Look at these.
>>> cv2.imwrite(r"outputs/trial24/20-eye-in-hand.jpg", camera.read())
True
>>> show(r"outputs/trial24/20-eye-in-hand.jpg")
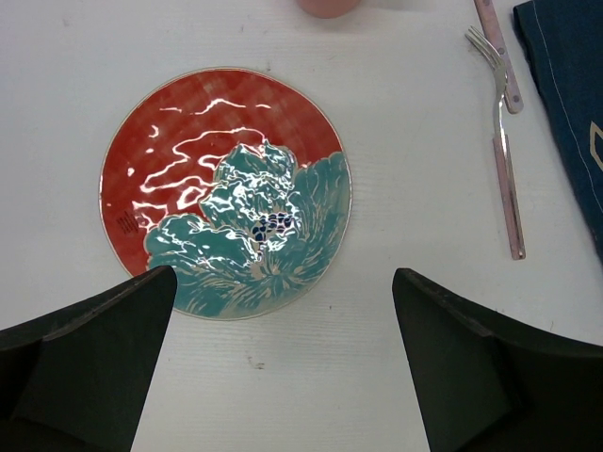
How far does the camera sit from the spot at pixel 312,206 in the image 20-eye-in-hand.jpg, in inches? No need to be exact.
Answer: 13
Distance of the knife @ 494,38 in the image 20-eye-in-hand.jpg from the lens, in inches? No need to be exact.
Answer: 13
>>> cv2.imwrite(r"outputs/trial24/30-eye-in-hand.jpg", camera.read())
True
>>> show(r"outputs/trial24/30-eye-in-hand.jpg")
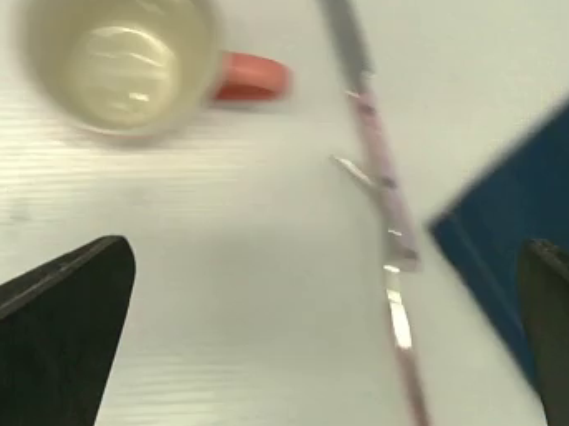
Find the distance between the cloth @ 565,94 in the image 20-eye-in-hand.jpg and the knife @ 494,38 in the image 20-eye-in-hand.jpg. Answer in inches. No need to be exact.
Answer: 3
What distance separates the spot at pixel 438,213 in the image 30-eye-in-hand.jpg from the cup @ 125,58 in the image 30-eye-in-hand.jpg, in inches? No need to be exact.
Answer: 8
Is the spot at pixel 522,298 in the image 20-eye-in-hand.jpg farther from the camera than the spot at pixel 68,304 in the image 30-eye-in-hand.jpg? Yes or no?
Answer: Yes
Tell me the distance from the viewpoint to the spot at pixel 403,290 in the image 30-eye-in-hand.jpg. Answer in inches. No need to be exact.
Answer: 16
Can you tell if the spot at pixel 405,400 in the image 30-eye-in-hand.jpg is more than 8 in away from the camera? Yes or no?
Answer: Yes
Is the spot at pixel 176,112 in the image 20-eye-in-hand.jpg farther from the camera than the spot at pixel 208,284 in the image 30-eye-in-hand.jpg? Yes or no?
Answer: No
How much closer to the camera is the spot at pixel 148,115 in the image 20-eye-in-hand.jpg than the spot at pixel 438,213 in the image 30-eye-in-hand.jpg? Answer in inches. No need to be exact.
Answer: 4
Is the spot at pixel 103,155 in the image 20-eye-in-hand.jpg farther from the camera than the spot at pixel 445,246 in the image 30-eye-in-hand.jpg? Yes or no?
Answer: No
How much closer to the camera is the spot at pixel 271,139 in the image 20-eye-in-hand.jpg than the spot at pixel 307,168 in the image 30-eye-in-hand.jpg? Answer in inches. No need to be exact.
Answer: 2
